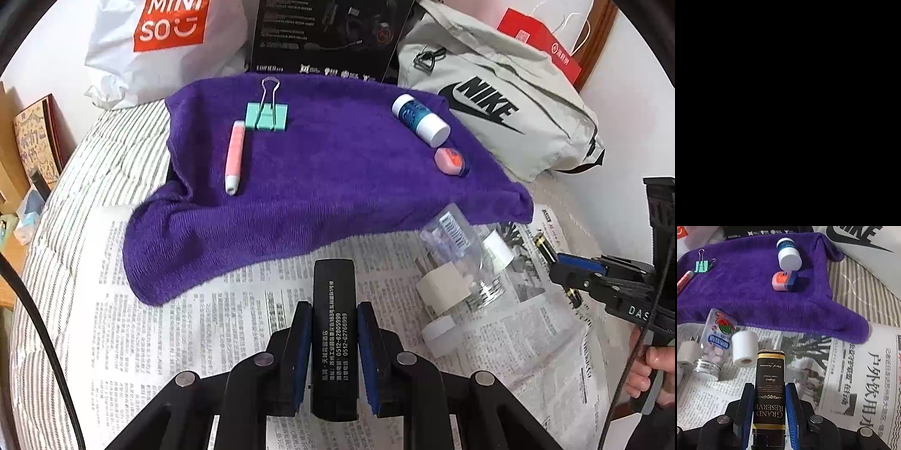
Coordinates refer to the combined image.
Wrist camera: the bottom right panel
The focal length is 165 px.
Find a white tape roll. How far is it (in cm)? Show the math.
Position in the image: (744, 348)
Opposite edges: (744, 330), (746, 367)
Span in the image = √((746 - 744)² + (367 - 330)²) = 37 px
True span ≈ 3.9 cm
Distance from the camera = focal length · true span / span in the image = 165 · 3.9 / 37 = 17.4 cm
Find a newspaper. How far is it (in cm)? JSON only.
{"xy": [873, 378], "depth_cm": 14.3}
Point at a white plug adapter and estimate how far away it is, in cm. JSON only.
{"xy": [686, 353], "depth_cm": 18.1}
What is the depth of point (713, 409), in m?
0.164
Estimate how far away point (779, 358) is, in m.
0.130
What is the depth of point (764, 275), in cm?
25.7
